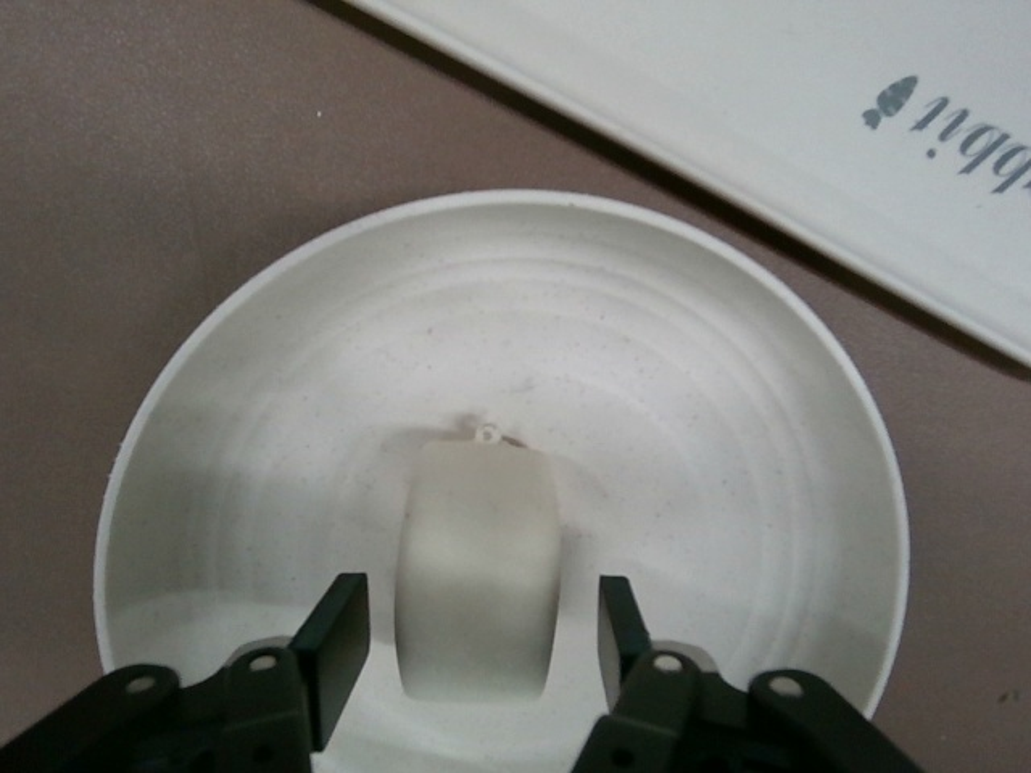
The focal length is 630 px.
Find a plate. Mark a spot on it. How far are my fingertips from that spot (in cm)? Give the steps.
Where the fingertips would meet: at (481, 629), depth ≈ 16.4 cm
Plate: at (711, 434), depth ≈ 16.7 cm
Ahead = object depth − fingertip depth = 16.7 − 16.4 = 0.3 cm
Right of the fingertips ≈ 6.1 cm
Down from the fingertips ≈ -5.1 cm
Straight-line distance = √(ahead² + right² + down²) = √(0.3² + 6.1² + (-5.1)²) = 8.0 cm
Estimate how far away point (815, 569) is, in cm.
17.3
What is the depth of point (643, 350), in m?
0.161
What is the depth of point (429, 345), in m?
0.159
